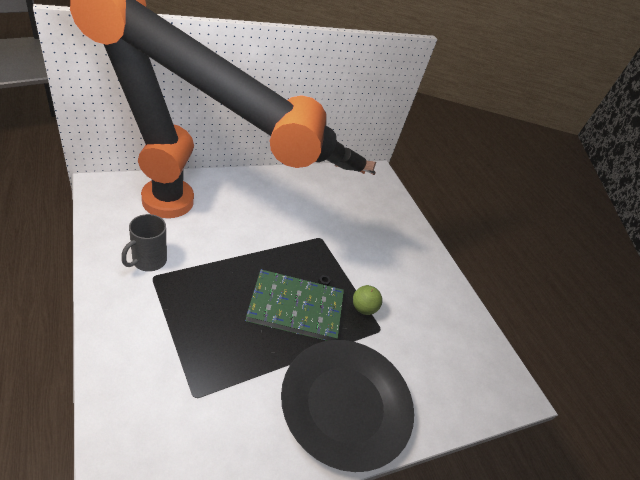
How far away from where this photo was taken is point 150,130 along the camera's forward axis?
1020 millimetres

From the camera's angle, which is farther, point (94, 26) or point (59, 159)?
point (59, 159)

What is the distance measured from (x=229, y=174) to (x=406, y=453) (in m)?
0.864

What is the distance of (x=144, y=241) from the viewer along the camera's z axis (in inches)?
38.55

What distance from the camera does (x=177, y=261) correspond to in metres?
1.086

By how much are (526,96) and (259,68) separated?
132.80 inches

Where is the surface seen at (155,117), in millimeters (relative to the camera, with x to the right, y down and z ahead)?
(-356, -265, 1005)

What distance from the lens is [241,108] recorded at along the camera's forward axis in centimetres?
87.6

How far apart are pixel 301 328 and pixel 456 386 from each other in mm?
361

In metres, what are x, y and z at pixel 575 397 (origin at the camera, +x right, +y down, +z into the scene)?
(1.165, 0.718, 2.120)

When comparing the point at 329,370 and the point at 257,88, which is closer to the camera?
the point at 257,88

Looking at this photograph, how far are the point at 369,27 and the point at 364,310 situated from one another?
318.7 cm

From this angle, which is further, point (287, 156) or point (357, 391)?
point (357, 391)

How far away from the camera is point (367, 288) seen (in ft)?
3.499

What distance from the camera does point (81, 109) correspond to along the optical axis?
1.096m

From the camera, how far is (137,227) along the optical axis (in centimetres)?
103.0

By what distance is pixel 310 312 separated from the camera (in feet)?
3.410
